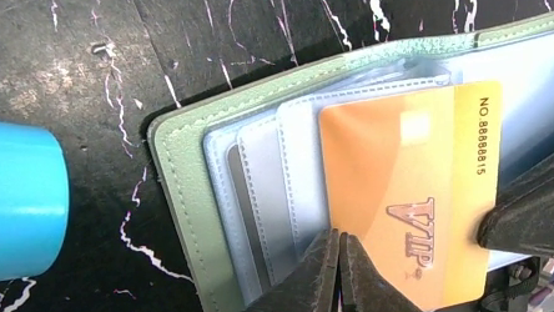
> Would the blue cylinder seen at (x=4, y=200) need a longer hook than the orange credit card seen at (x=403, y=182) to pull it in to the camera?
No.
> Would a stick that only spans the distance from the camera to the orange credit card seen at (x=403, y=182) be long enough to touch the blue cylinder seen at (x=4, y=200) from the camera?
Yes.
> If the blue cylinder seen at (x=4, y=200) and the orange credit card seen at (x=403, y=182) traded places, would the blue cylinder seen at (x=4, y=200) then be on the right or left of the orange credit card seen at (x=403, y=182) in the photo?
Right.
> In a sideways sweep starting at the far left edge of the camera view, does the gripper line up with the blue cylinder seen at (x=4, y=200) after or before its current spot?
Before.
